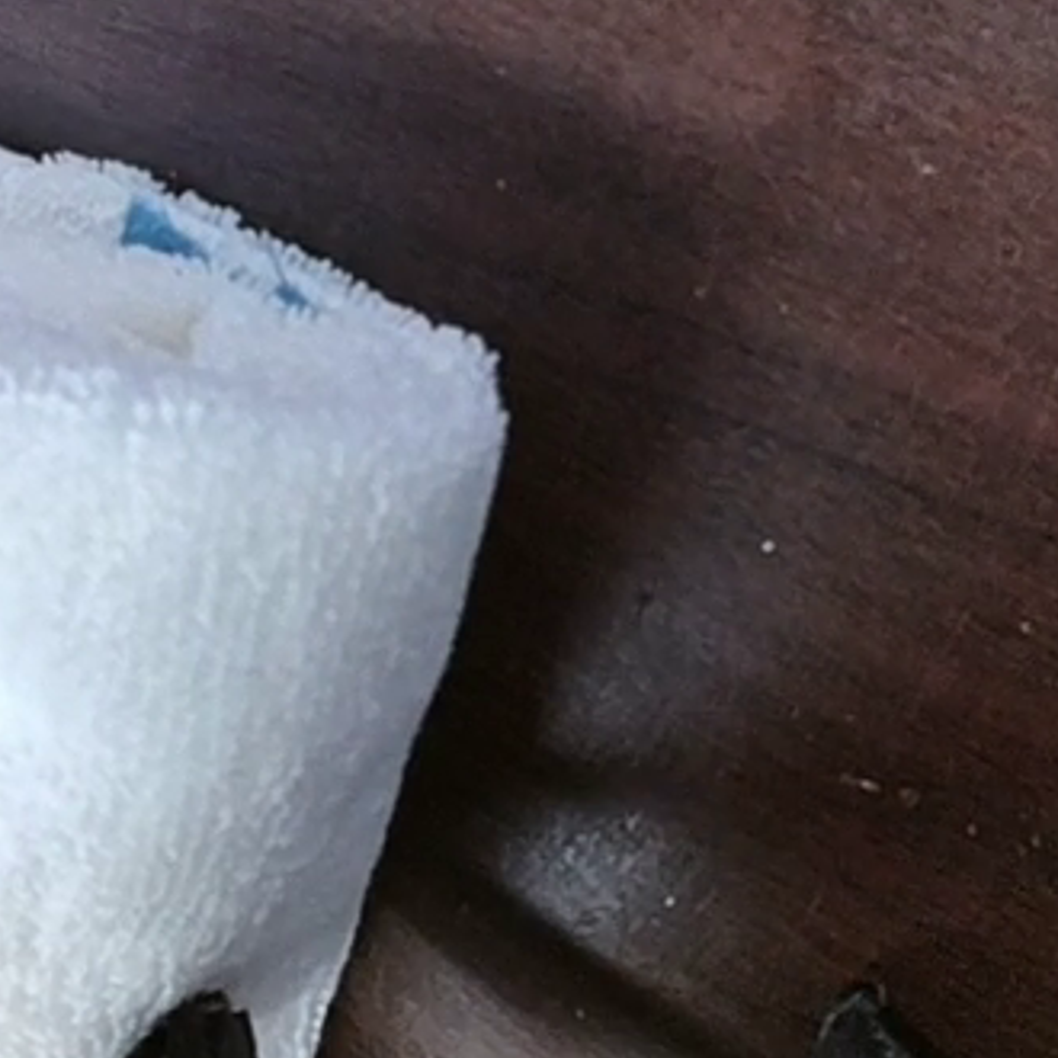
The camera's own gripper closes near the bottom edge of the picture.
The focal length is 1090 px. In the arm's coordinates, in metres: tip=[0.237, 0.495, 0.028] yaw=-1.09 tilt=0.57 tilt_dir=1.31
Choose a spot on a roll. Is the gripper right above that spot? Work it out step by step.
Roll: pixel (84, 668)
Spot straight below the gripper: (585, 985)
Offset right in the picture ≈ -0.017 m
Offset up in the picture ≈ 0.041 m
Picture right, in the arm's axes = (cos(yaw), sin(yaw)) = (cos(-1.09), sin(-1.09)) = (0.462, -0.887)
Picture up, in the arm's axes = (-sin(yaw), cos(yaw)) = (0.887, 0.462)
Move = offset right × picture right + offset up × picture up = -0.017 × (0.462, -0.887) + 0.041 × (0.887, 0.462) = (0.029, 0.034) m
New position = tip + move = (0.237, 0.495) + (0.029, 0.034) = (0.266, 0.529) m
Distance to move = √(0.029² + 0.034²) = 0.045 m
Lined up (within 0.02 m)? 0.045 ≥ 0.02, so no
